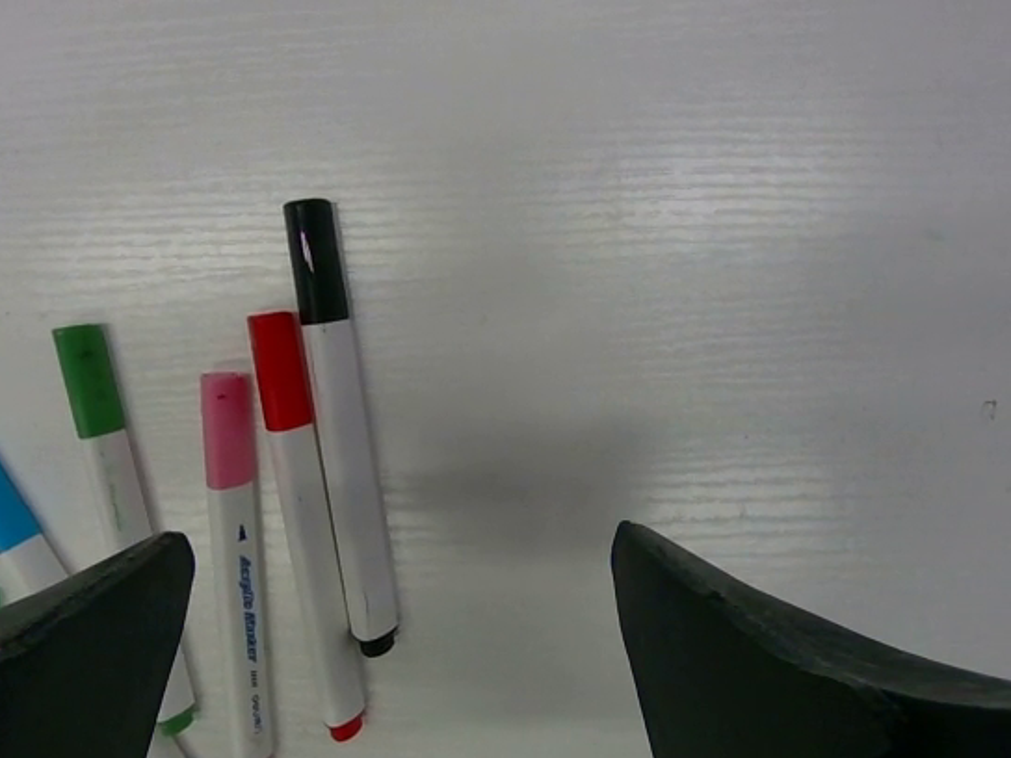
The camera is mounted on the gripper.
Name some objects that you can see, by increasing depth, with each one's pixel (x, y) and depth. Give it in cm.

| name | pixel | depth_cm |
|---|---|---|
| pink marker | [275, 337] | 19.1 |
| black marker | [344, 433] | 19.8 |
| green marker | [93, 396] | 20.0 |

